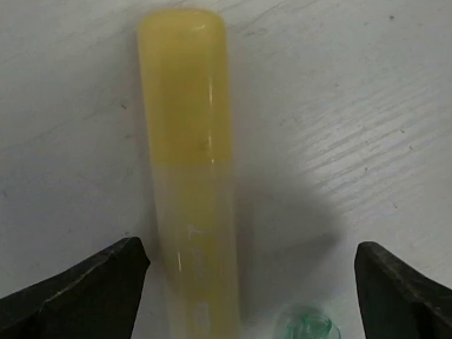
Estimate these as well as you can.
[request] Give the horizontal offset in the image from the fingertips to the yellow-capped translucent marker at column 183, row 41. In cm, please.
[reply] left by 1.6 cm
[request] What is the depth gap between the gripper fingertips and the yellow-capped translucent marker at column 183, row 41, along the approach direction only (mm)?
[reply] 28 mm
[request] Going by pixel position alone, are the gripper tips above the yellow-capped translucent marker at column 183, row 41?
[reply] no
